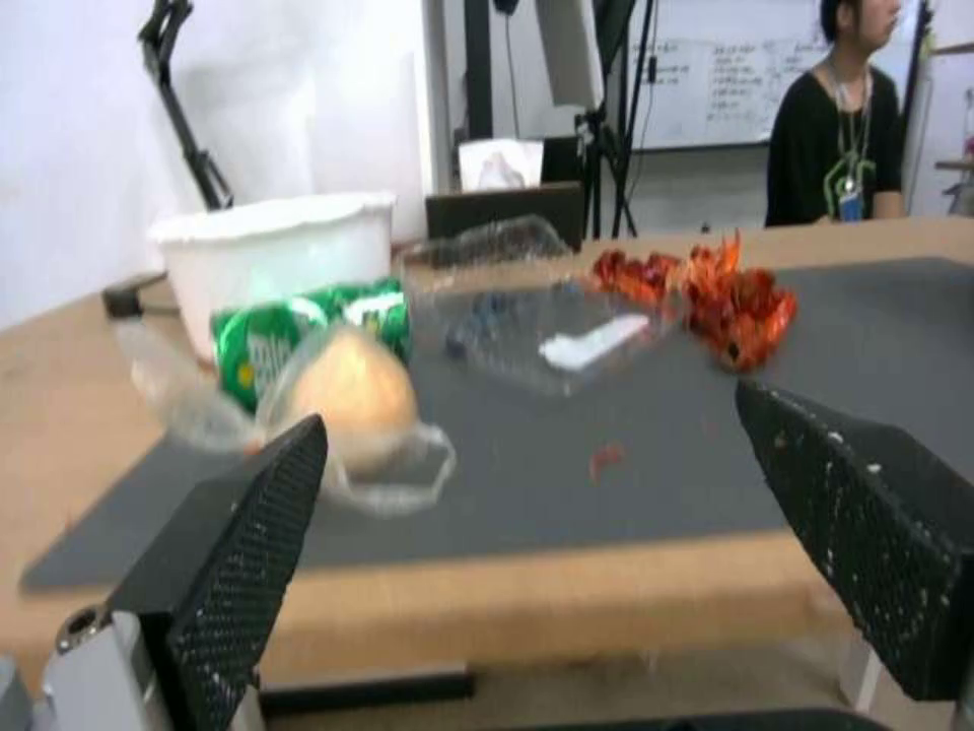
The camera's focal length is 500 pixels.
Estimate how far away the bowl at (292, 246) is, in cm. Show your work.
True size ≈ 19.8 cm
Opposite edges: (175, 295), (391, 207)
Size in the image = √((391 − 175)² + (295 − 207)²) = 233 px
Depth = focal length × true size ÷ size in the image = 500 × 19.8 ÷ 233 = 42.5 cm
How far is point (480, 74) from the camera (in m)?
0.896
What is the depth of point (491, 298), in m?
0.471
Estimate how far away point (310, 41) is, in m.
0.749
